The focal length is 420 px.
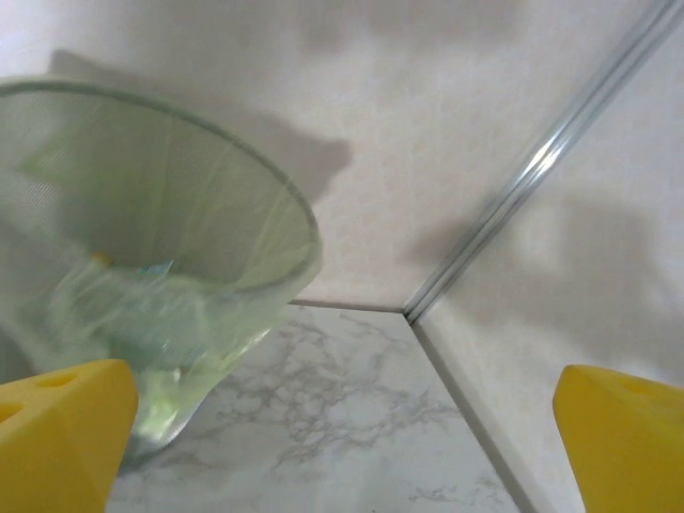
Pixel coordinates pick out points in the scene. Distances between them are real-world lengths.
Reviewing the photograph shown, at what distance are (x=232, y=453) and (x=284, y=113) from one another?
40.0 centimetres

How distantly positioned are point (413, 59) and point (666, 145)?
39.3 centimetres

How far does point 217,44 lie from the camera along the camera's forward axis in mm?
415

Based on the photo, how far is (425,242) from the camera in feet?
2.548

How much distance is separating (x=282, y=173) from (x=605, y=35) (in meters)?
0.522

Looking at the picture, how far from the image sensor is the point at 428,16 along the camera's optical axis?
0.475 meters

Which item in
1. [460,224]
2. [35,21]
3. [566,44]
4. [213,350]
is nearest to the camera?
[213,350]

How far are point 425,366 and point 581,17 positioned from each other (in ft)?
1.972

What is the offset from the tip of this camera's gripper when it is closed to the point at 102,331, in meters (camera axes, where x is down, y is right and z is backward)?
(0.012, -0.131, -0.131)

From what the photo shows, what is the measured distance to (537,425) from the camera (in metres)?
0.679

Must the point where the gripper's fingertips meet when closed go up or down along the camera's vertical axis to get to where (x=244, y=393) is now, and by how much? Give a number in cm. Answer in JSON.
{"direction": "down", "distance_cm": 15.2}

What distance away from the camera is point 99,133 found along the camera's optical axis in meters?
0.391

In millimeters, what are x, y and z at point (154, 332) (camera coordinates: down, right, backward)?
(44, -106, -236)

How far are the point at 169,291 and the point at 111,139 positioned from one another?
25.7cm

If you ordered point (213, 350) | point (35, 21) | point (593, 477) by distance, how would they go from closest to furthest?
1. point (593, 477)
2. point (213, 350)
3. point (35, 21)

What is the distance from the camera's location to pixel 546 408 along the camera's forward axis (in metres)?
0.672

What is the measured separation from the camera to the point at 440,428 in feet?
2.240

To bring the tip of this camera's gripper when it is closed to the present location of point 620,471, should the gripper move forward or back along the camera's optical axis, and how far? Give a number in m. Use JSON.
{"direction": "back", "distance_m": 0.020}

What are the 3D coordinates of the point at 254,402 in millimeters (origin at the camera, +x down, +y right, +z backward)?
(192, -112, -544)

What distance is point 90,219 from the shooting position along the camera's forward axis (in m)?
0.445

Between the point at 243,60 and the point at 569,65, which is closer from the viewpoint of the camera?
the point at 243,60

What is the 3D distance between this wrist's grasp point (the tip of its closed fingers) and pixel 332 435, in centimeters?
51.7

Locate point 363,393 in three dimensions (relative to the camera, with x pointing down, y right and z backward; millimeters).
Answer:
(217, 37, -653)

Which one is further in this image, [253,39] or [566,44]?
[566,44]

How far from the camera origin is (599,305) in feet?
2.071

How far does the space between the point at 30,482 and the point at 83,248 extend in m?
0.460

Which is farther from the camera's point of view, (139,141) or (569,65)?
(569,65)
